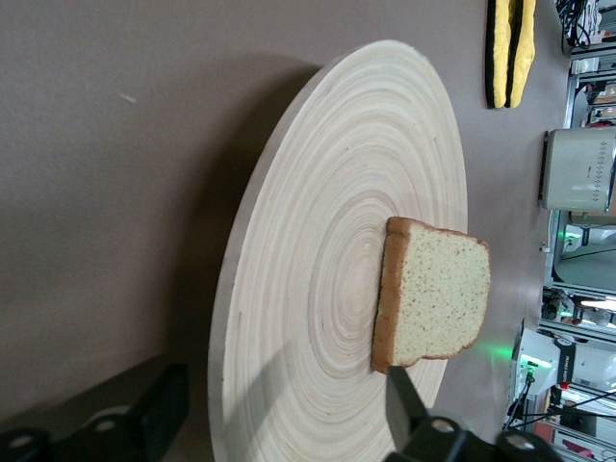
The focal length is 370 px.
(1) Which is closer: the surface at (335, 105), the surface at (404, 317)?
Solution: surface at (335, 105)
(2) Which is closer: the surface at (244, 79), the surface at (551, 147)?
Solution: surface at (244, 79)
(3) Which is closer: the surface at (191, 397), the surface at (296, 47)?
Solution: surface at (191, 397)
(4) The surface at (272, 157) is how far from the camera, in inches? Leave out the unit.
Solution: 5.3
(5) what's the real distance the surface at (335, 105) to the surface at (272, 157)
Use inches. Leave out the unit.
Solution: 2.3
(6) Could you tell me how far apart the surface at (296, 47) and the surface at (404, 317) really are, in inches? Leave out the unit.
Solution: 7.7
